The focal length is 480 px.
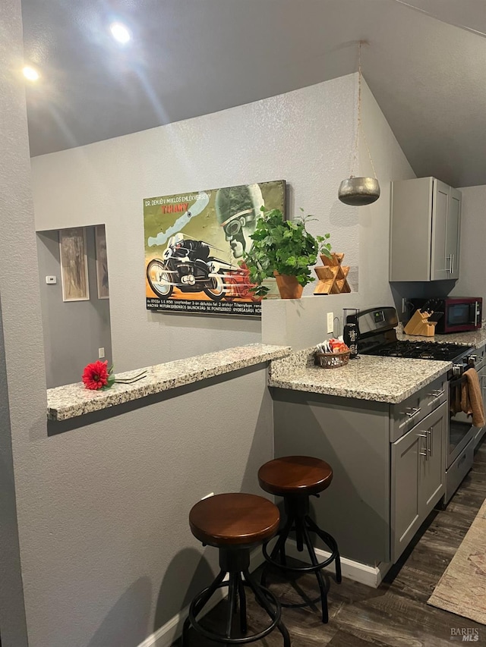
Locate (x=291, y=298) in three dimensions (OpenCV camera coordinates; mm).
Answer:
(264, -135, 2584)

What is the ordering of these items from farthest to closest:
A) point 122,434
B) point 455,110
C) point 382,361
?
point 455,110
point 382,361
point 122,434

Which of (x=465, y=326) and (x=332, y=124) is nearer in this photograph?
(x=332, y=124)

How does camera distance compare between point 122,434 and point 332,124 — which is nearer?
point 122,434

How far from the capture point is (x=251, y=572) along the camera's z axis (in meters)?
2.34

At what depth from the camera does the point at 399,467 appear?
2174mm

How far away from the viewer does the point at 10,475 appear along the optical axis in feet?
4.41

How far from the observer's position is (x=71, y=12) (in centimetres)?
279

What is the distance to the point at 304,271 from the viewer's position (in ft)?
8.29

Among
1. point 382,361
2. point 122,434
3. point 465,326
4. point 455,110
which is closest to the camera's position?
point 122,434

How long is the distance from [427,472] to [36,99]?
3.92 meters

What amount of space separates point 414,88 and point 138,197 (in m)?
2.36

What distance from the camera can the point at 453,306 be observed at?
3883 millimetres

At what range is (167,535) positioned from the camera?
184cm

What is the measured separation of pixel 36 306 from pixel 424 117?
10.4ft

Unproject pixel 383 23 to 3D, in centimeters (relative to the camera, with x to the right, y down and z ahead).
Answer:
(78, -167, 266)

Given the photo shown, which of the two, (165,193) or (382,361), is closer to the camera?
(382,361)

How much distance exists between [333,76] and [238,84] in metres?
0.66

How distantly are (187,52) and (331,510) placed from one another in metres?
2.86

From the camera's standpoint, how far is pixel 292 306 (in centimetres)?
254

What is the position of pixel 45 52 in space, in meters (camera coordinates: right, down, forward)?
(-1.31, -1.81, 3.19)

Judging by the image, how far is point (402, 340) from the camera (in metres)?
3.75

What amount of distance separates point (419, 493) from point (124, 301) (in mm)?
3046
